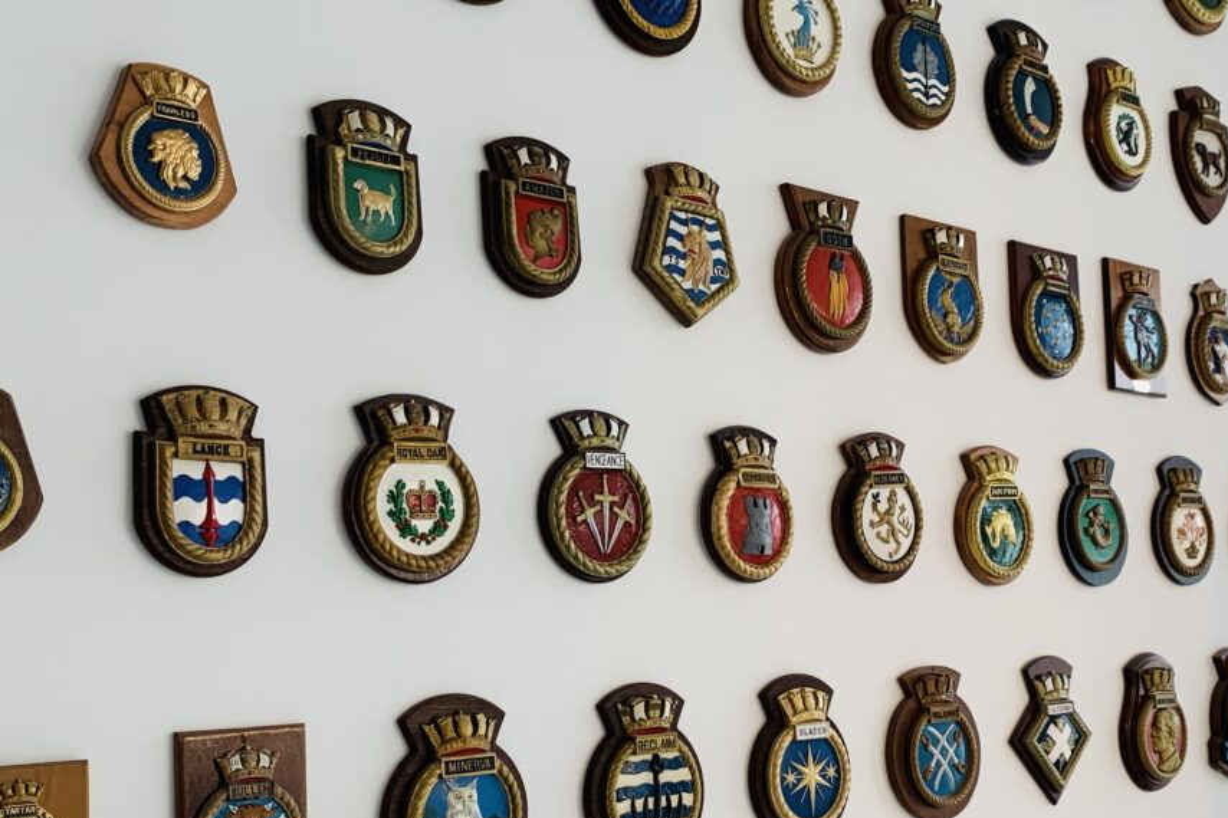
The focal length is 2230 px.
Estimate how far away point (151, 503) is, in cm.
190.2
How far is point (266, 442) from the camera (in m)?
1.984
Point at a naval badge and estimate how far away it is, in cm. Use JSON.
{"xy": [452, 801], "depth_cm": 205.9}
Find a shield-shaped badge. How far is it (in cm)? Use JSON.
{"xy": [199, 480], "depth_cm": 192.1}
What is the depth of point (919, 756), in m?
2.444
